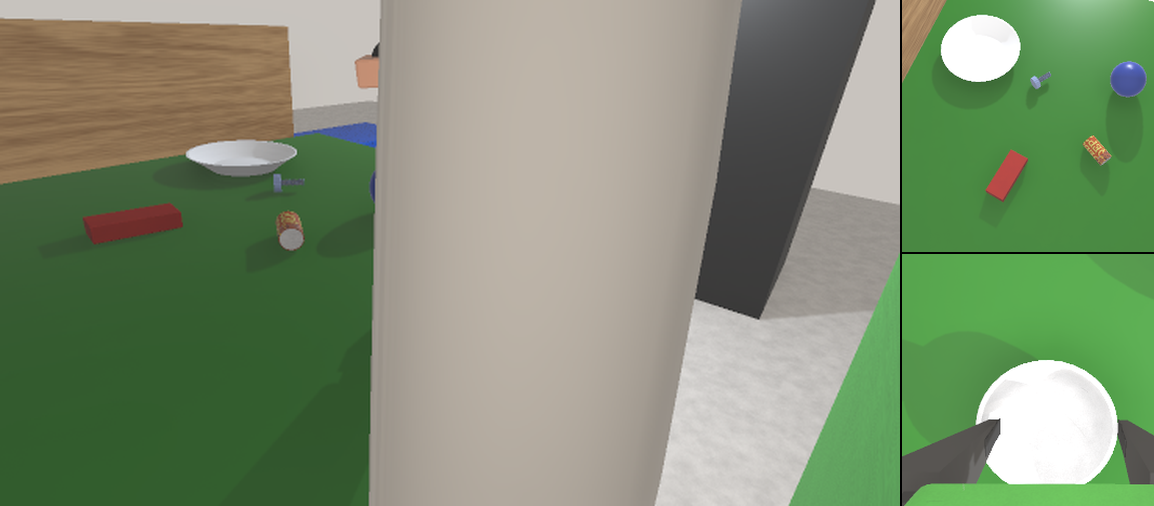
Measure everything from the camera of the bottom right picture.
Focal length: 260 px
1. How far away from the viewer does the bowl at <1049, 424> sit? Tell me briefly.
Around 18.3 centimetres.
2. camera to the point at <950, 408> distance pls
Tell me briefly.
Maybe 19.6 centimetres.
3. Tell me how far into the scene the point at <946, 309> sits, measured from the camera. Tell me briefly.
Around 17.7 centimetres.
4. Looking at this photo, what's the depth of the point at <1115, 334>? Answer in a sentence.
The depth is 16.1 centimetres.
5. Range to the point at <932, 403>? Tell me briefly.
Around 19.7 centimetres.
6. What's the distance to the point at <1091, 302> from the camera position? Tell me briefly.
15.8 centimetres from the camera.
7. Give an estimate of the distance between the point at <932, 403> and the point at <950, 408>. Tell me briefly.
Roughly 1.2 centimetres.
